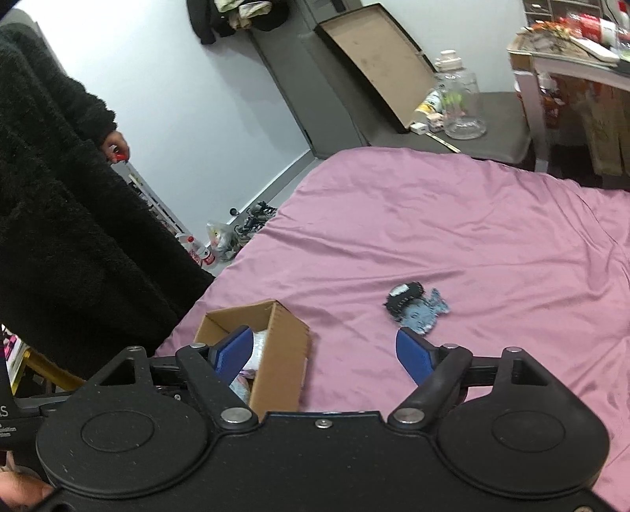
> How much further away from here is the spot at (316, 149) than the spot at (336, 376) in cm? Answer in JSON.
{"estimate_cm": 142.0}
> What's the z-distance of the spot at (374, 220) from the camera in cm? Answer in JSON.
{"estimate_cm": 53.4}
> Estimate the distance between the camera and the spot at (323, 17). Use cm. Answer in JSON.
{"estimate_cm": 92.9}
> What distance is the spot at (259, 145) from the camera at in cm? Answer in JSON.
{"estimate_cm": 157.5}
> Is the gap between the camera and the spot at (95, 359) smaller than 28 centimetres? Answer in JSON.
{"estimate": false}
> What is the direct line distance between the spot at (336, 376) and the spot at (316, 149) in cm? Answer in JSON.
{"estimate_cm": 165.9}
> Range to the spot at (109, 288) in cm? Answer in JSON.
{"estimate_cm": 47.4}
